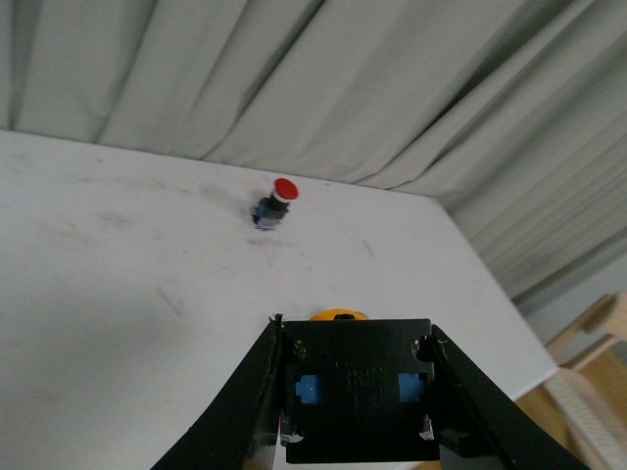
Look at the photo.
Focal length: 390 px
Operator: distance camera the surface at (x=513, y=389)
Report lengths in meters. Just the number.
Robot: 0.664
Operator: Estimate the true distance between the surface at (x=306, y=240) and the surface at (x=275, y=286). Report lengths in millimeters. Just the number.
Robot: 118
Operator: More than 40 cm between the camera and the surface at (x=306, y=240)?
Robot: yes
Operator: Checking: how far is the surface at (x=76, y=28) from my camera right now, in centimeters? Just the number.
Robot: 35.5
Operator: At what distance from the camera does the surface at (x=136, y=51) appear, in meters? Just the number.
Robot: 0.400
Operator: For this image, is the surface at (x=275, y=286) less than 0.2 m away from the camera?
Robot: no
